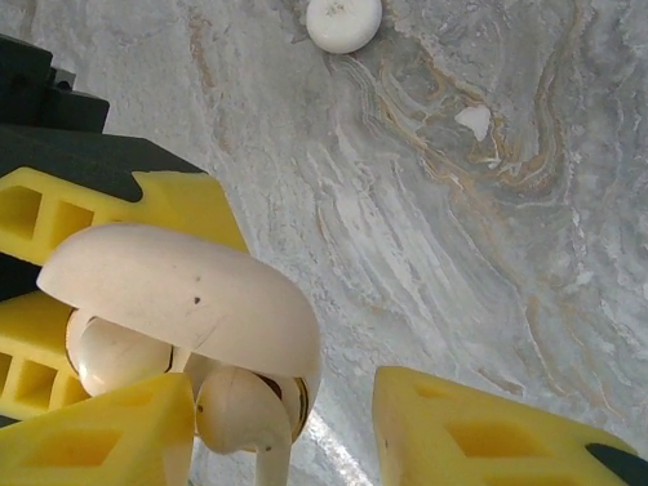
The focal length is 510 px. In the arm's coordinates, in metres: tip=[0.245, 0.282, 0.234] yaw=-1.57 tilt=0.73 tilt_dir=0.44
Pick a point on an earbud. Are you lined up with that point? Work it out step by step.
Earbud: at (240, 414)
Spot straight below the gripper: (283, 393)
Offset right in the image ~ -0.005 m
Offset up in the image ~ -0.003 m
Image right, in the arm's axes = (cos(yaw), sin(yaw)) = (cos(-1.57), sin(-1.57)) = (0.001, -1.000)
Image up, in the arm's axes = (-sin(yaw), cos(yaw)) = (1.000, 0.001)
Move = offset right * image right + offset up * image up = -0.005 * (0.001, -1.000) + (-0.003) * (1.000, 0.001) = (-0.003, 0.005) m
Target = tip + move = (0.245, 0.282) + (-0.003, 0.005) = (0.242, 0.287) m
Distance to move = sqrt((-0.003)**2 + 0.005**2) = 0.006 m
Lined up (within 0.02 m)? 0.006 < 0.02, so yes
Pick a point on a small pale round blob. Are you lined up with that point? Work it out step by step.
Small pale round blob: at (344, 16)
Spot straight below the gripper: (283, 393)
Offset right in the image ~ -0.028 m, after correcting for the viewing angle (in raw pixels, the point is right of the landing spot)
Offset up in the image ~ 0.196 m
Image right, in the arm's axes = (cos(yaw), sin(yaw)) = (cos(-1.57), sin(-1.57)) = (0.001, -1.000)
Image up, in the arm's axes = (-sin(yaw), cos(yaw)) = (1.000, 0.001)
Move = offset right * image right + offset up * image up = -0.028 * (0.001, -1.000) + 0.196 * (1.000, 0.001) = (0.196, 0.028) m
Target = tip + move = (0.245, 0.282) + (0.196, 0.028) = (0.441, 0.310) m
Distance to move = sqrt(0.196**2 + 0.028**2) = 0.198 m
Lined up (within 0.02 m)? 0.198 >= 0.02, so no
